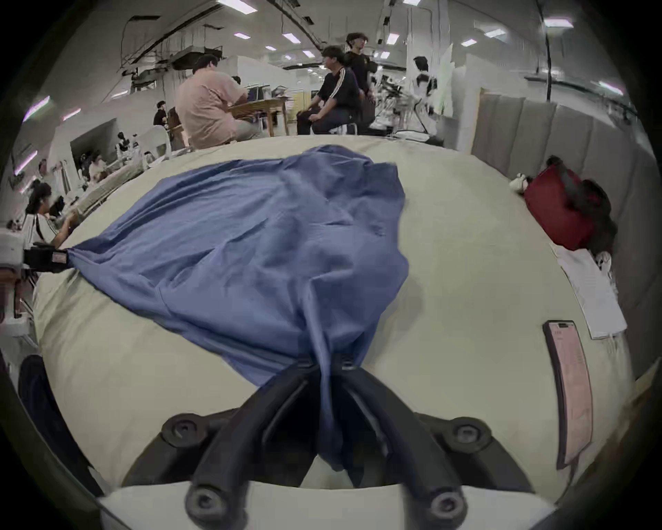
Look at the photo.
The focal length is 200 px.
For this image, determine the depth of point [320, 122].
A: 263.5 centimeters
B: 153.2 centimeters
B
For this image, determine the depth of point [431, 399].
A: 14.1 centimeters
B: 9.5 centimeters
B
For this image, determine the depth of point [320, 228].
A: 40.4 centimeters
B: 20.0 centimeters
B
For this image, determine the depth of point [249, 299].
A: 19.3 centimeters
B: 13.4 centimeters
B
